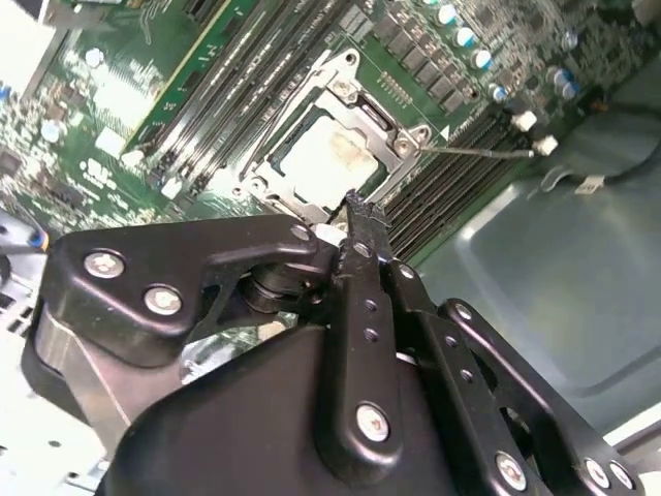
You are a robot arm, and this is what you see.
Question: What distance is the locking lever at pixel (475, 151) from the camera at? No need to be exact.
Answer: 230 millimetres

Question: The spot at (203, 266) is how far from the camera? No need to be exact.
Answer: 83 millimetres

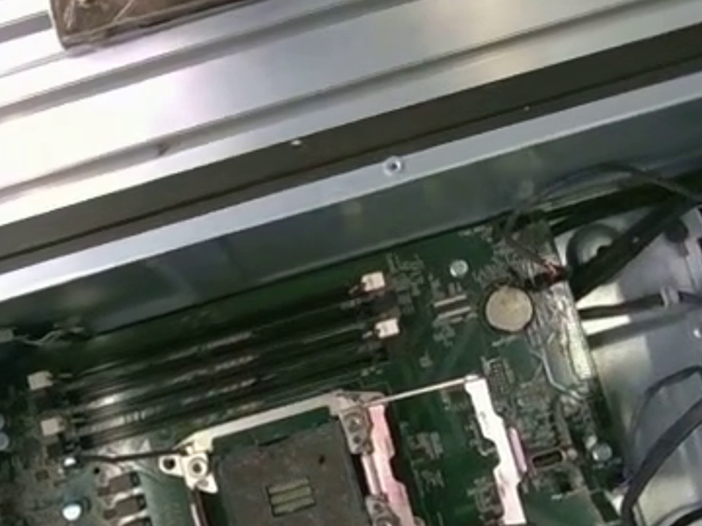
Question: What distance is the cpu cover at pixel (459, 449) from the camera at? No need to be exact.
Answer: 333 millimetres

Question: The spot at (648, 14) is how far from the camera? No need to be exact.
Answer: 388 millimetres

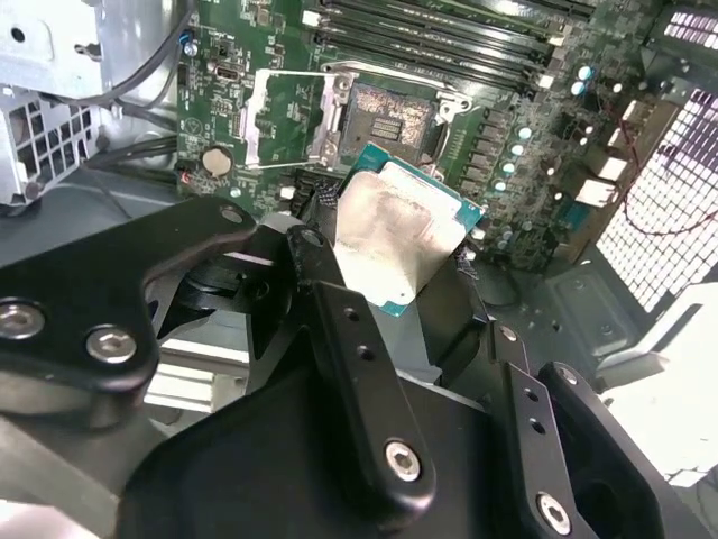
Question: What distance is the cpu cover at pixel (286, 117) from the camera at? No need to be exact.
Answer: 306 millimetres

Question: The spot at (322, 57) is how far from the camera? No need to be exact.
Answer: 283 millimetres

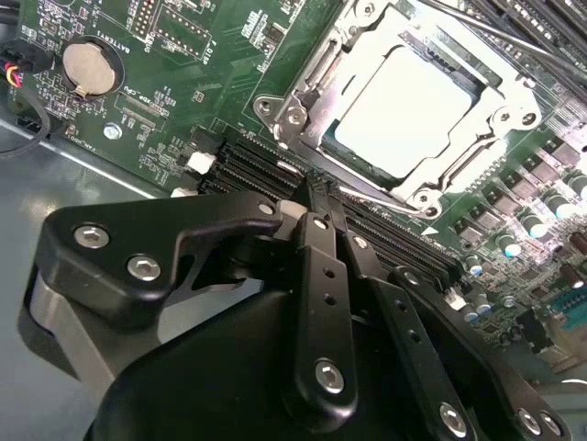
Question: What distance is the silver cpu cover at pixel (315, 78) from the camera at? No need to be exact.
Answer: 139 millimetres

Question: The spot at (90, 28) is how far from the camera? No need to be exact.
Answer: 137 millimetres

